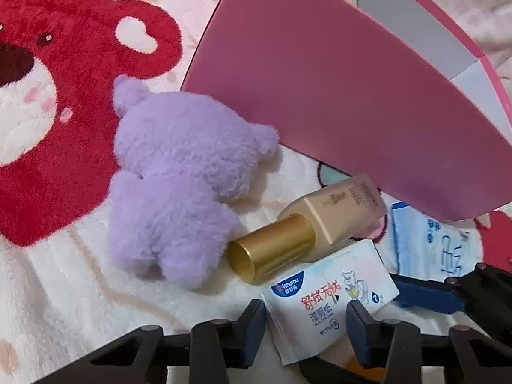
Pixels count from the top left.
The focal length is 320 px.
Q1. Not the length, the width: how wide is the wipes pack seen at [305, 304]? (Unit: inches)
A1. 1.6 in

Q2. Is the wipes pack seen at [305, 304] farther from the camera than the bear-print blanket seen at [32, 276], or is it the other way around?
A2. the wipes pack

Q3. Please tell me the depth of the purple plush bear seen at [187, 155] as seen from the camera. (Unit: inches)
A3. 5.3 in

